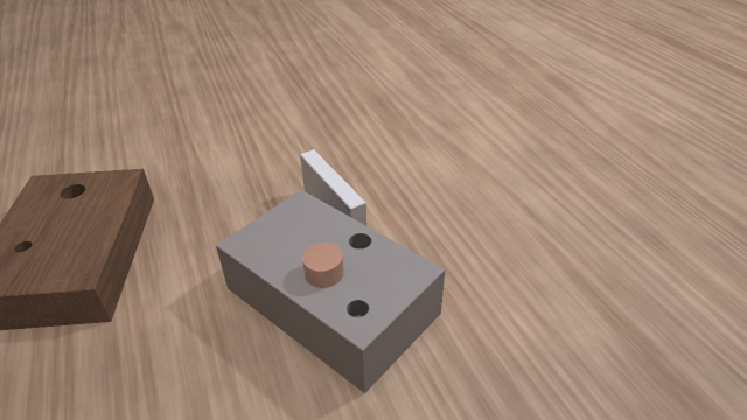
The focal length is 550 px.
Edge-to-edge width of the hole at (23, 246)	1.2 centimeters
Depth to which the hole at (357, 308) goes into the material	1.5 centimeters
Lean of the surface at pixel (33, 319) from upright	0 deg
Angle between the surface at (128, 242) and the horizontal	90 deg
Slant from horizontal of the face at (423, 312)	90 deg
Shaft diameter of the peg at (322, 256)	2.5 centimeters
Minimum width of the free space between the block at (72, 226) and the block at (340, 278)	7.7 centimeters
